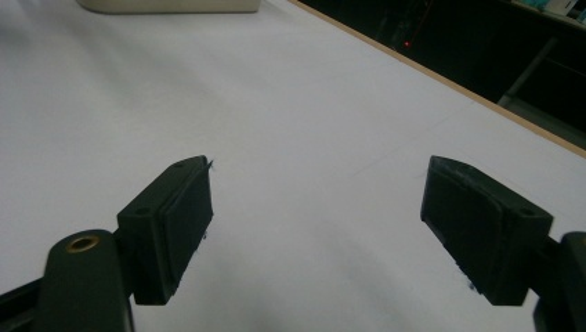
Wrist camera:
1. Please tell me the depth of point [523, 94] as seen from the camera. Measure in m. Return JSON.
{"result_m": 1.36}
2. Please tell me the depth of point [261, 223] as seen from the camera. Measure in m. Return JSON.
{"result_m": 0.17}
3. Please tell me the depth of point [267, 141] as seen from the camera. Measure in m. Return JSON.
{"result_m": 0.23}
